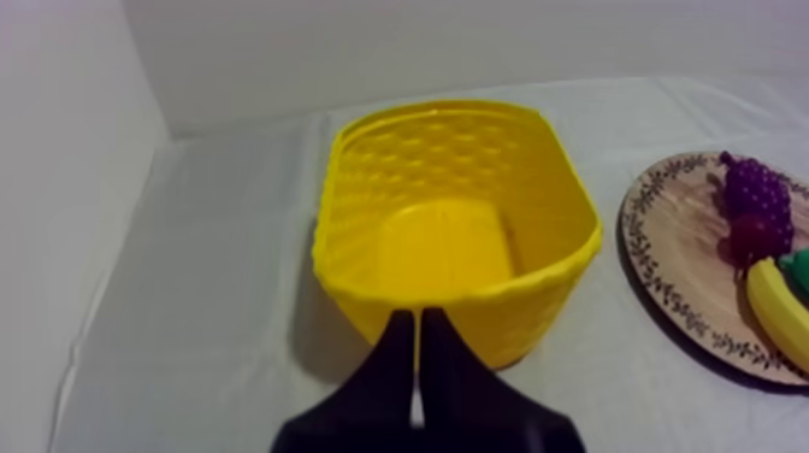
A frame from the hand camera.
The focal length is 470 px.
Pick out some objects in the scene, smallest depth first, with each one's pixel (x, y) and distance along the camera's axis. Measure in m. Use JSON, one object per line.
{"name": "yellow banana", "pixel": [785, 319], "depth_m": 0.283}
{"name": "green toy vegetable", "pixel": [796, 265], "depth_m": 0.338}
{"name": "dark red fruit", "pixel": [753, 239], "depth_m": 0.354}
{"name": "purple grape bunch", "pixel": [750, 187], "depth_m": 0.387}
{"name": "brown patterned plate", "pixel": [673, 228], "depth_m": 0.419}
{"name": "yellow plastic basket", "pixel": [477, 211], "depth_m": 0.476}

